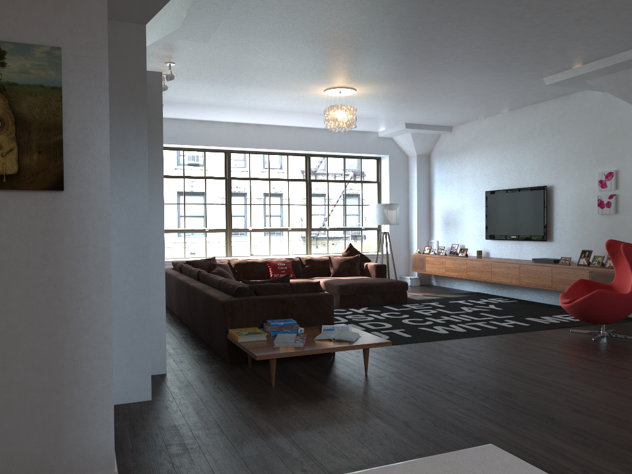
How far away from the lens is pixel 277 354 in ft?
12.8

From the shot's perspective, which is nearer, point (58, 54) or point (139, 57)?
point (58, 54)

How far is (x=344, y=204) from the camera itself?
35.4ft

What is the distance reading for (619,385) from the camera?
3979 millimetres

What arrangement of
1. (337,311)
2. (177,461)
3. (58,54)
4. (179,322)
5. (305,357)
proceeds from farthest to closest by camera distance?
(337,311), (179,322), (305,357), (177,461), (58,54)

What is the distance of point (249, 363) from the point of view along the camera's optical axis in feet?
15.0

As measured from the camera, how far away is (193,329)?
19.9 ft

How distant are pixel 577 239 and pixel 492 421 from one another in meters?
5.13

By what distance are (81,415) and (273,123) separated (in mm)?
7802

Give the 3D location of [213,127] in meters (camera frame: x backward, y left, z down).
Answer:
(-9.39, 1.76, -1.88)

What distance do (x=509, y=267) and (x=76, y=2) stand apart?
7171mm

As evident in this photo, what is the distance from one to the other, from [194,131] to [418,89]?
396 cm

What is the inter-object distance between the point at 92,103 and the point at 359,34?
3.40 meters

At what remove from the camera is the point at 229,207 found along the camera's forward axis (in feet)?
32.3

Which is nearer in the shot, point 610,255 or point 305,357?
point 305,357

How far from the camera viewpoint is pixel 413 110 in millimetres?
8677

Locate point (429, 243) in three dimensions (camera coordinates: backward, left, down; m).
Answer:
(-10.75, -2.24, 0.13)

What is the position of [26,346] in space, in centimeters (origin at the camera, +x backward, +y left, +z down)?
(-229, 121, 46)

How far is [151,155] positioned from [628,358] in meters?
4.40

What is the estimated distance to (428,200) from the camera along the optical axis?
10.8 m

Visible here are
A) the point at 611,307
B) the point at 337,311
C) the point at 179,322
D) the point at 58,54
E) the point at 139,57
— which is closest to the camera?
the point at 58,54

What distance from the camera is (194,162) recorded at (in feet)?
31.6

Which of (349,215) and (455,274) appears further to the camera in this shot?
(349,215)
